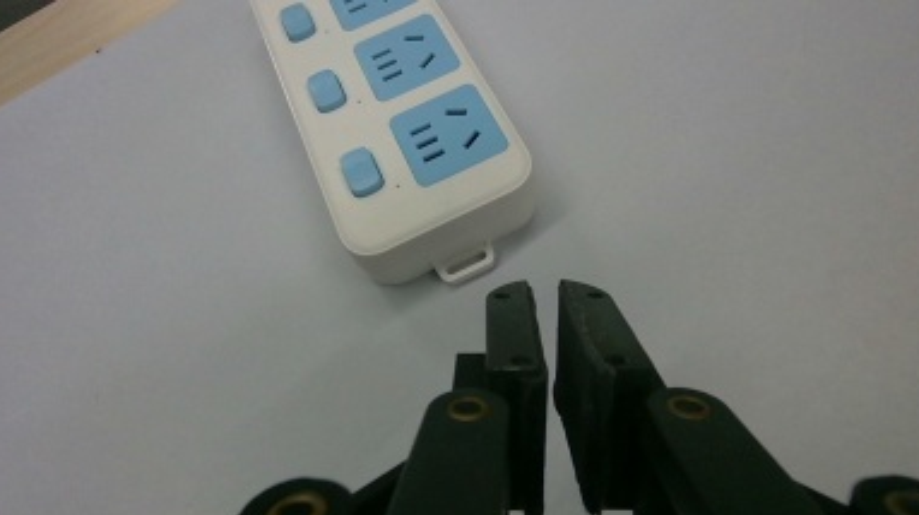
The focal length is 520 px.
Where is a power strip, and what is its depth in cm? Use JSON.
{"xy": [419, 157], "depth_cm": 18.1}
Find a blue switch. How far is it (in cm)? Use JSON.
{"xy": [362, 174], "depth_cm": 18.0}
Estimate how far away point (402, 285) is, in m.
0.197
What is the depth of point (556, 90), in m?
0.224
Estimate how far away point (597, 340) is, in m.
0.084
